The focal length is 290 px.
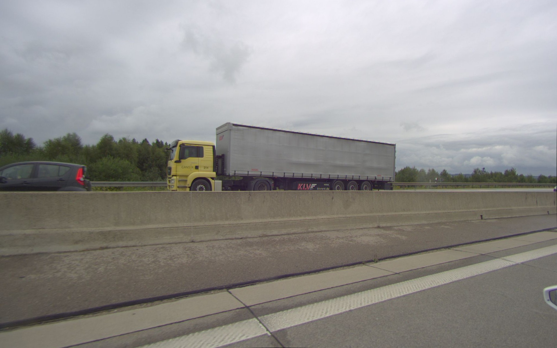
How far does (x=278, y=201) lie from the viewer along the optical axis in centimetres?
661

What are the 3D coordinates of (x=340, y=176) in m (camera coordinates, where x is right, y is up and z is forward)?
(4.17, -0.01, 19.95)

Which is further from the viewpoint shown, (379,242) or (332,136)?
(332,136)

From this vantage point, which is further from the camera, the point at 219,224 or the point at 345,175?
the point at 345,175

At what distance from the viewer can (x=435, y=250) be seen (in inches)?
231

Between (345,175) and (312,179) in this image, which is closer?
(312,179)

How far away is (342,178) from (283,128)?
5.84 metres

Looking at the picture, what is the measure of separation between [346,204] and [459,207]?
501 cm

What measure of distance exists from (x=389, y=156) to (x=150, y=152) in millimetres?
46149

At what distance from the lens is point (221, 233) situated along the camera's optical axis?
19.2ft

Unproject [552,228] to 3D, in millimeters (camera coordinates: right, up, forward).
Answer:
(8111, -1517, 8509)

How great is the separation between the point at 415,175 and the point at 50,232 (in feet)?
234

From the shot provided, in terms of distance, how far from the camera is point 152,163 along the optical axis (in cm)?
5140

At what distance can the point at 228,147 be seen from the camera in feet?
52.8

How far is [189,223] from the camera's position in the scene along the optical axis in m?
5.66

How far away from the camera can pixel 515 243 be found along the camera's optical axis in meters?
6.46

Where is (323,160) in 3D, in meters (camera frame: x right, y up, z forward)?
(2.91, 0.99, 19.17)

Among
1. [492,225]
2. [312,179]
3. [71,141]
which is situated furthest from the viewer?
[71,141]

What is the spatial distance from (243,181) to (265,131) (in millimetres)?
3103

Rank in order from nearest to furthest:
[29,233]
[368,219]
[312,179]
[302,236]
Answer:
[29,233] → [302,236] → [368,219] → [312,179]

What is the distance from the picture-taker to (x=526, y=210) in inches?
467

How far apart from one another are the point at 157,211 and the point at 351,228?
4.56 m

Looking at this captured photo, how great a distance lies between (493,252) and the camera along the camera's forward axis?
5.66m
